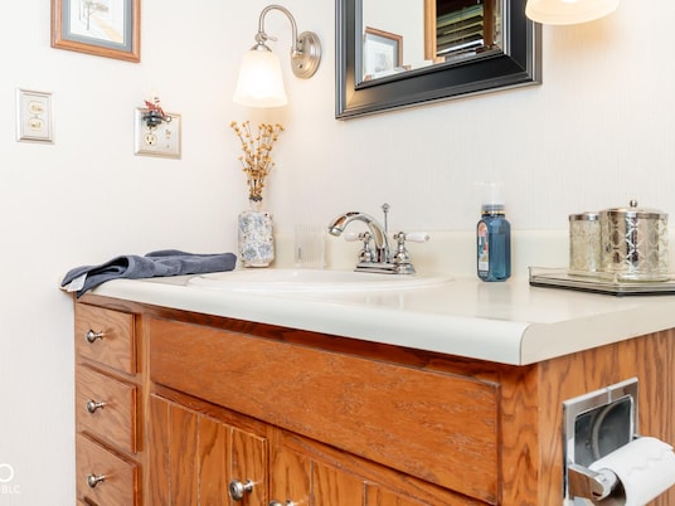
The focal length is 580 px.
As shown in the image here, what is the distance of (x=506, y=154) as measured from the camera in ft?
3.92

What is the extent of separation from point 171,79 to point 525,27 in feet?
3.18

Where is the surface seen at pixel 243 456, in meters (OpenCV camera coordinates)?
(-0.14, 0.31, 0.89)

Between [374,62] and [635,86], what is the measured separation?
0.64m

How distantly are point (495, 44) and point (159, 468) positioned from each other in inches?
41.7

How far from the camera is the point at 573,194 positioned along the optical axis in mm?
1094

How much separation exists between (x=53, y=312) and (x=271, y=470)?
0.87 meters

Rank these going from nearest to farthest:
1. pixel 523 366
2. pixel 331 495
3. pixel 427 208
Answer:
pixel 523 366 → pixel 331 495 → pixel 427 208

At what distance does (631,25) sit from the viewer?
1018 millimetres

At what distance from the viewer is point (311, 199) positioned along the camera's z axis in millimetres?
1668

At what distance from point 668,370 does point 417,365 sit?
342 mm

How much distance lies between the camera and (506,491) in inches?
21.5

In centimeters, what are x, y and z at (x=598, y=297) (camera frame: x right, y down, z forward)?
(35, 6, 76)

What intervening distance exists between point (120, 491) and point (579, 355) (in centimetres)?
104

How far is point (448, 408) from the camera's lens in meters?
0.59

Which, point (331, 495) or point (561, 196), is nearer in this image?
point (331, 495)

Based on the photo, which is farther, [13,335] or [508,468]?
[13,335]

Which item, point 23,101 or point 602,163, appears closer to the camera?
point 602,163

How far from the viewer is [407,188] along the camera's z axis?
4.59ft

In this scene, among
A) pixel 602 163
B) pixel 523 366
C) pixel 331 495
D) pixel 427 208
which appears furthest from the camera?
pixel 427 208

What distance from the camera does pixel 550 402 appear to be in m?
0.54

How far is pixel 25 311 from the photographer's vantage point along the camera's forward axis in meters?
1.42

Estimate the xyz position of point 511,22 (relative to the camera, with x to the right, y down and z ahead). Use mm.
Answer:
(349, -462, 1159)
